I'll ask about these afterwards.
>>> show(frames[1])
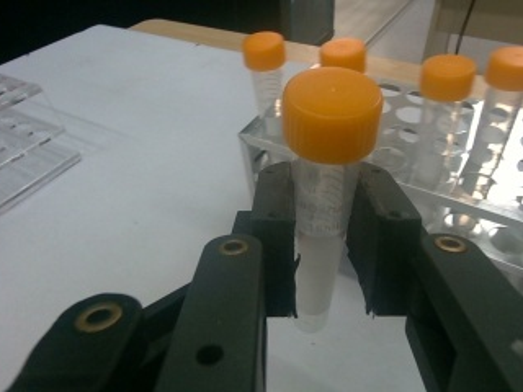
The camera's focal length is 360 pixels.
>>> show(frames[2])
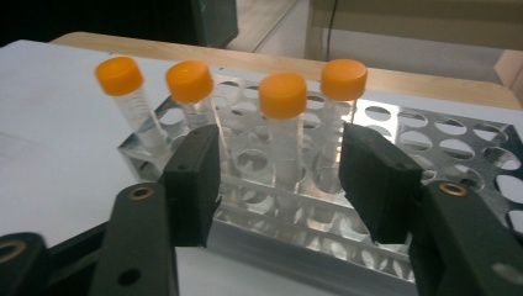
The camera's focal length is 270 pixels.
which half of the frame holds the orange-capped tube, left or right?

Left.

